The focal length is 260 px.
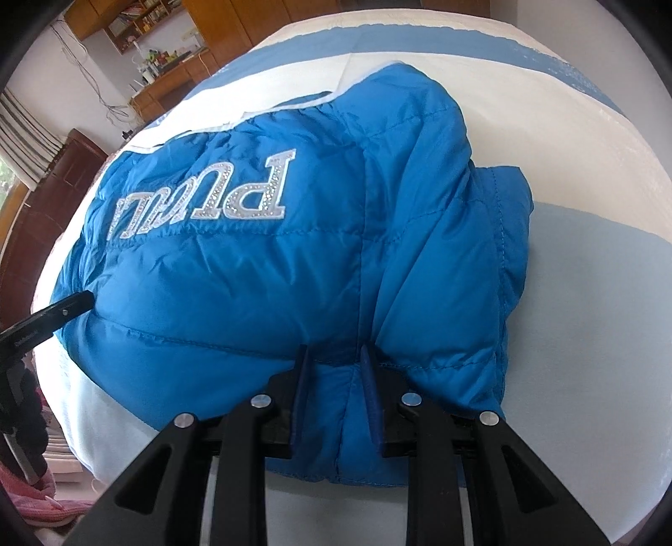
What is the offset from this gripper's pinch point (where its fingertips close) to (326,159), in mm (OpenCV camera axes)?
(-6, -108, 7)

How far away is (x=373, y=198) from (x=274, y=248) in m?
0.06

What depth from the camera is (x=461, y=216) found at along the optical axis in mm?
91

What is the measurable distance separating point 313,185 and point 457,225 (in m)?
0.08

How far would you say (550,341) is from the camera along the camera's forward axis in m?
0.11

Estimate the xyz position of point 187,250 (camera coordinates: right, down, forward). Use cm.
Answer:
(-8.3, -1.9, 12.9)

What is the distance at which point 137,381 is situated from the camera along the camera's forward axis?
10.5 centimetres

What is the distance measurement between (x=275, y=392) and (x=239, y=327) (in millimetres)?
43

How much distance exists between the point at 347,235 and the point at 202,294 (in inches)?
2.98

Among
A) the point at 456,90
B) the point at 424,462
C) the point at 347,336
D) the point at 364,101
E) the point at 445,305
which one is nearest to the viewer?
the point at 424,462

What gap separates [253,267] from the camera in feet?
0.39

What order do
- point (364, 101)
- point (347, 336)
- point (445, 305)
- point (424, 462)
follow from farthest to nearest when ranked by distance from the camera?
1. point (364, 101)
2. point (347, 336)
3. point (445, 305)
4. point (424, 462)

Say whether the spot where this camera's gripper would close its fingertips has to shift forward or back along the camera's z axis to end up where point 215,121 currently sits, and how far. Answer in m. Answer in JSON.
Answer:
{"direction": "forward", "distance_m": 0.182}

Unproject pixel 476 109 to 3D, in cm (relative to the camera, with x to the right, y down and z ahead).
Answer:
(15.0, -18.5, 19.7)

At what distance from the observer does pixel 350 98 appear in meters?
0.15

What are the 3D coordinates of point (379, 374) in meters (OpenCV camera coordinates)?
(0.015, 0.031, 0.085)

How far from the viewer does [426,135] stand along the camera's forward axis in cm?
11.1

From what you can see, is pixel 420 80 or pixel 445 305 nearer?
pixel 445 305

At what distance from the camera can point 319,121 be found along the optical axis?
0.16m

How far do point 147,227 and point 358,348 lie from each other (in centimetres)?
17.0

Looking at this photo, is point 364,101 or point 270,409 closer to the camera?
point 270,409

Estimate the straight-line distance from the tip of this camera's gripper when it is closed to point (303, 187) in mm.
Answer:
90

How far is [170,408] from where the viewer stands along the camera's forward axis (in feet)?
0.33

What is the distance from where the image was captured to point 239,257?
0.400 feet

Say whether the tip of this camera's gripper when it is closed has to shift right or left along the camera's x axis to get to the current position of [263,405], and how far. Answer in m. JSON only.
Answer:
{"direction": "left", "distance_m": 0.022}

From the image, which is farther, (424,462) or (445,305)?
(445,305)

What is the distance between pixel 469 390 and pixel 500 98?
0.32 m
